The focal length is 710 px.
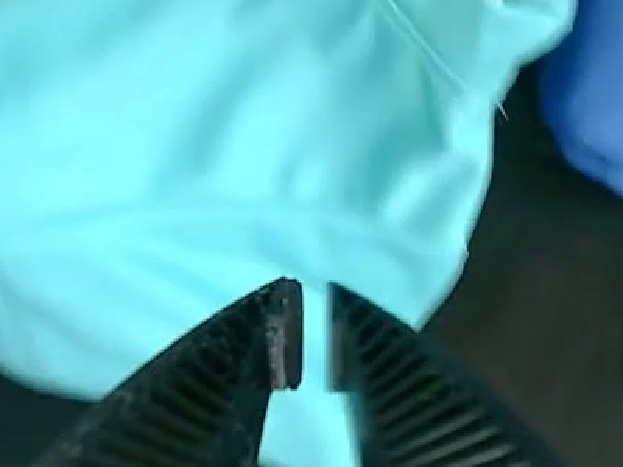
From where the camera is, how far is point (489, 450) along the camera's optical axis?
3.55 inches

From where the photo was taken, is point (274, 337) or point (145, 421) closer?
point (145, 421)

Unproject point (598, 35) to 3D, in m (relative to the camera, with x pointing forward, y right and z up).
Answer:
(0.182, 0.075, 0.052)

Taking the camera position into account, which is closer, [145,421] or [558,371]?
[145,421]

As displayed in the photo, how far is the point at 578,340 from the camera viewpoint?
0.24 metres

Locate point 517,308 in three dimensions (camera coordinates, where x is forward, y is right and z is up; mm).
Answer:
(235, 68, -25)

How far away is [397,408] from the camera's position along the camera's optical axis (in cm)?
9.9

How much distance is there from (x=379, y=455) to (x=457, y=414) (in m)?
0.01

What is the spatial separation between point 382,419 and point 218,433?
22 mm

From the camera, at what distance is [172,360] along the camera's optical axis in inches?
4.28

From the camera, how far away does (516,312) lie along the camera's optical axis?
23.5 centimetres

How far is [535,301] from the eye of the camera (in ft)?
0.77

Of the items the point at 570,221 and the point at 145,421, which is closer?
the point at 145,421

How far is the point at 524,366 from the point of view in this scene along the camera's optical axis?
0.24m

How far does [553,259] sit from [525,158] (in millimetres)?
36

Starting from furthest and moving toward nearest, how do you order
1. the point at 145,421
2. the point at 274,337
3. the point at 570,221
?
1. the point at 570,221
2. the point at 274,337
3. the point at 145,421

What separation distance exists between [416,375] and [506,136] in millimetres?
132

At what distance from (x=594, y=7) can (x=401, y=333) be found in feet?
0.39

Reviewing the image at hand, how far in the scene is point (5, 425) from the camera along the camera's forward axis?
0.24 m

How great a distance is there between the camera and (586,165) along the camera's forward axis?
193 mm

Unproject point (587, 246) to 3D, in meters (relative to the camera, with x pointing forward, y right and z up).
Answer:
(0.230, 0.090, -0.004)

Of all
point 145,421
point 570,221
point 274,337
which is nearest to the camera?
point 145,421
